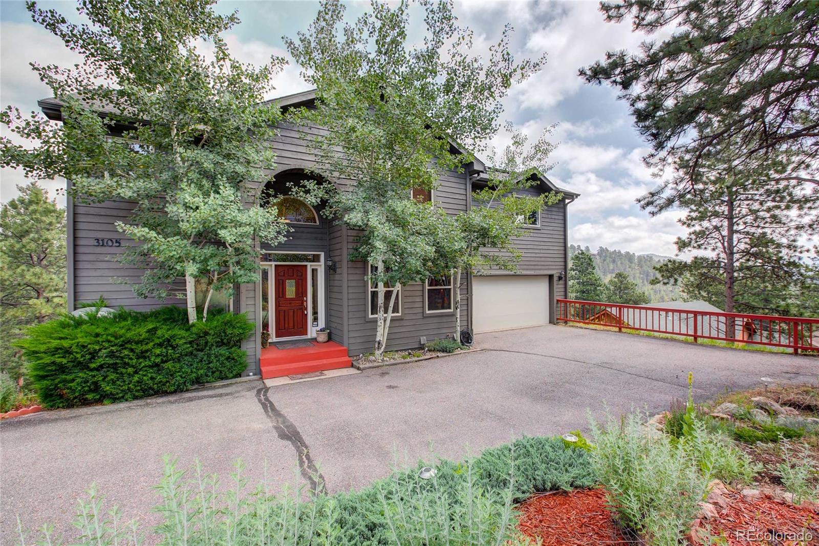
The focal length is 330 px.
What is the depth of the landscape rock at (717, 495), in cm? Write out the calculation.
Opposite edges: (718, 479), (718, 507)
Real size ≈ 16.2 cm
Size in the image = 507 − 479 = 28 px
Depth = focal length × real size ÷ size in the image = 330 × 16.2 ÷ 28 = 190.9 cm
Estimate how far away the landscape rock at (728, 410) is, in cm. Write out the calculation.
Opposite edges: (717, 406), (740, 411)
Real size ≈ 27.5 cm
Size in the image = √((740 − 717)² + (411 − 406)²) = 24 px
Depth = focal length × real size ÷ size in the image = 330 × 27.5 ÷ 24 = 378.1 cm
